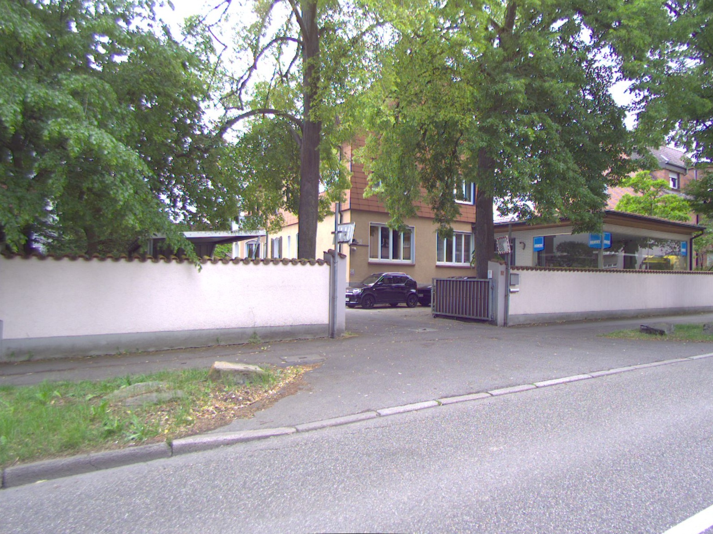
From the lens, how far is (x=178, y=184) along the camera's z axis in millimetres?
14016

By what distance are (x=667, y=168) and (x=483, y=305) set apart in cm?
2742

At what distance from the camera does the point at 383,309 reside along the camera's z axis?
17.0 meters

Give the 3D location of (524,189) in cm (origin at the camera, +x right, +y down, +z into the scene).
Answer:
(420, -186, 1095)

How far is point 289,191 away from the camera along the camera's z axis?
12.9m

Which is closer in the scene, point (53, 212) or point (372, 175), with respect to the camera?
point (53, 212)

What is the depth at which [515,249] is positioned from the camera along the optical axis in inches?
921

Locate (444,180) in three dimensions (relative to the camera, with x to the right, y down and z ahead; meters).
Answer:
(3.66, -3.45, 18.13)

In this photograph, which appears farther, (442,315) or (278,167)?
(442,315)

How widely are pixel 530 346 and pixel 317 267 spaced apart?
4.96m

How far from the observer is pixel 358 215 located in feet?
70.6

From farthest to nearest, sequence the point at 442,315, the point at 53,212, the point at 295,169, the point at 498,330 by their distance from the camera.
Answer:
the point at 442,315
the point at 295,169
the point at 498,330
the point at 53,212

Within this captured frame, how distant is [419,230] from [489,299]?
34.9ft

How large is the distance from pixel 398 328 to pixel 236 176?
7117 millimetres

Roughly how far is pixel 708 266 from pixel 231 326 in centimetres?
2674

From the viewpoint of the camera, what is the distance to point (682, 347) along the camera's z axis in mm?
9721

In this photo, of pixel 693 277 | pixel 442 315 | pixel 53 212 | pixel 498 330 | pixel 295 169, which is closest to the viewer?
pixel 53 212

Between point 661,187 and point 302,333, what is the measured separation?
103 feet

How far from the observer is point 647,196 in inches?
1033

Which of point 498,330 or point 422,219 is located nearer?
point 498,330

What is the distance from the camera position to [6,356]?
7.31 m

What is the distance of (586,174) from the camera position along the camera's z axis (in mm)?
12778

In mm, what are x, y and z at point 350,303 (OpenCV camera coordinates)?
(-293, 1642, 20402)
